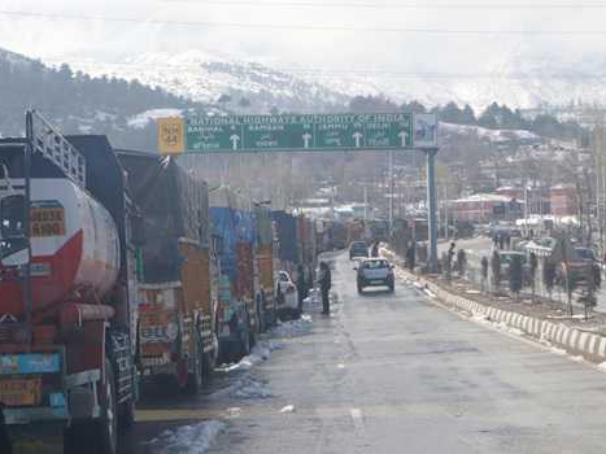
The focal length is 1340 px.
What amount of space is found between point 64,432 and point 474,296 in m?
36.4

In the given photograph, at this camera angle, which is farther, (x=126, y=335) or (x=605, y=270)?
(x=605, y=270)

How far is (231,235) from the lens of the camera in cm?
2813

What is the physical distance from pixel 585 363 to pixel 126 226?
988 cm

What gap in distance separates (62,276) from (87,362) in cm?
85

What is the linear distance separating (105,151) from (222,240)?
38.0ft

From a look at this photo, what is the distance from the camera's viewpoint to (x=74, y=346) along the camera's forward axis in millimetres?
12171

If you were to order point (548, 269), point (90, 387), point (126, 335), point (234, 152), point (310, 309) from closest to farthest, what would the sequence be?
1. point (90, 387)
2. point (126, 335)
3. point (548, 269)
4. point (310, 309)
5. point (234, 152)

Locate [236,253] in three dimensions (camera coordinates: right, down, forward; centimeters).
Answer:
(-140, 56, 2844)

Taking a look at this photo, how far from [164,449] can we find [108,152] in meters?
3.54

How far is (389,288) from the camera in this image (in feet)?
198

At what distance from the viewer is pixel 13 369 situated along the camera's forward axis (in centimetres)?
1152

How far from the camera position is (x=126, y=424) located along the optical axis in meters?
15.4

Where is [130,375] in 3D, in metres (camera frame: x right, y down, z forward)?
(-1.89, 1.63, 14.73)

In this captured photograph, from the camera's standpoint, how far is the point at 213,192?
28069mm

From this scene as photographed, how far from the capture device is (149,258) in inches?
732

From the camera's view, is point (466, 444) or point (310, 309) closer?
point (466, 444)

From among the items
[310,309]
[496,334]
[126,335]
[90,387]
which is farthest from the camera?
[310,309]

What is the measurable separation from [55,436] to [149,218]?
4.62 m

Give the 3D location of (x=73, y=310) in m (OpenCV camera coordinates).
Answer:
(-2.06, 0.75, 12.03)

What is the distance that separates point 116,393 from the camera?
44.6 feet

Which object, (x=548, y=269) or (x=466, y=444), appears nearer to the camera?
(x=466, y=444)

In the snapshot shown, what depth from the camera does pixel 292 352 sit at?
2816cm
